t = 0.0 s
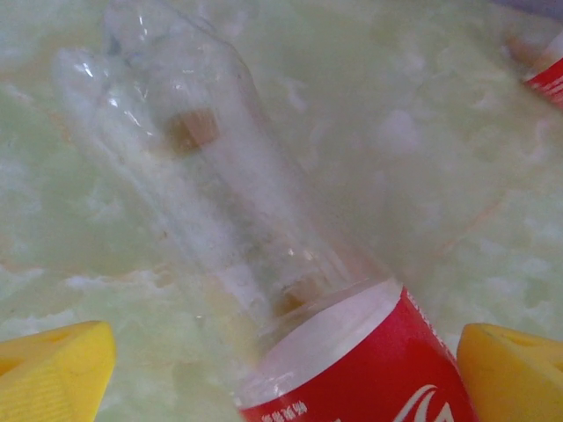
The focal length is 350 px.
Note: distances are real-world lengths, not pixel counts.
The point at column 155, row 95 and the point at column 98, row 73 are 31 mm apart.
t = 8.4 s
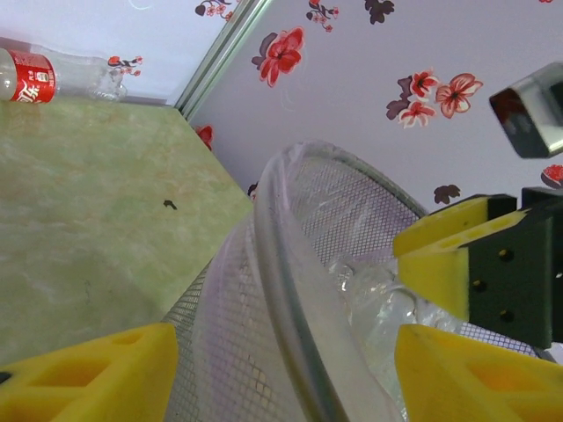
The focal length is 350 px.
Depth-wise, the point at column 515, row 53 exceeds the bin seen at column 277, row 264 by 399 mm.
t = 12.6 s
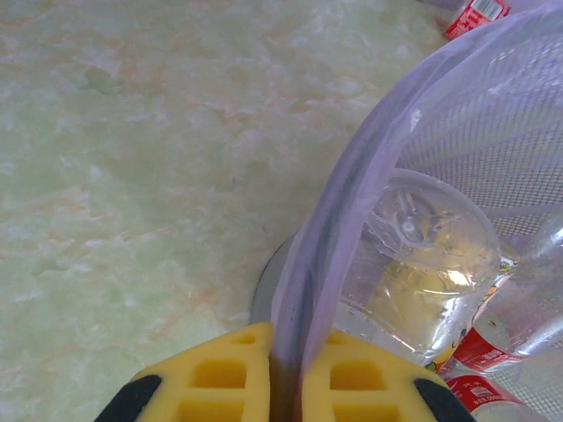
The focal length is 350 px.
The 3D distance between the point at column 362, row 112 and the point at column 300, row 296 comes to 374 mm.
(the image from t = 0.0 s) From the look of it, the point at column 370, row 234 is 149 mm from the camera.
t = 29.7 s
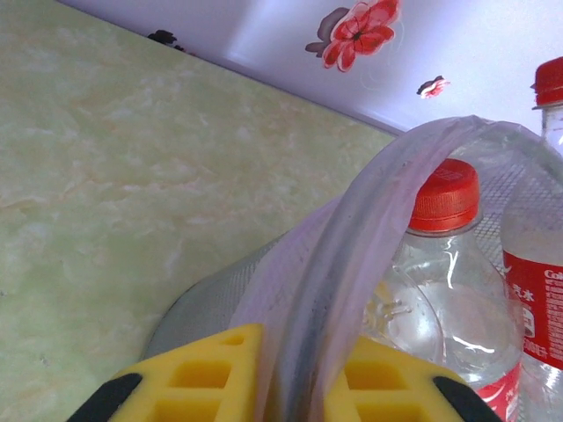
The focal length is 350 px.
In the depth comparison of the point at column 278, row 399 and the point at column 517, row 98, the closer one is the point at column 278, row 399.
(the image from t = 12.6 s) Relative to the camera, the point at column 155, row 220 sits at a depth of 341 mm.
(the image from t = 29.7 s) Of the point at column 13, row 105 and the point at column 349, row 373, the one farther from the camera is the point at column 13, row 105.
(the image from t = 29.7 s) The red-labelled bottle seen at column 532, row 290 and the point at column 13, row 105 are 405 mm apart.
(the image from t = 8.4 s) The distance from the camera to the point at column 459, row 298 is 159 mm.
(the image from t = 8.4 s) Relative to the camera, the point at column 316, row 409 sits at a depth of 83 mm.
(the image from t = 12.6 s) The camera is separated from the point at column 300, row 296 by 78 mm.
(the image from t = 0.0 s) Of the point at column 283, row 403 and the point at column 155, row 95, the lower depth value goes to the point at column 283, row 403.
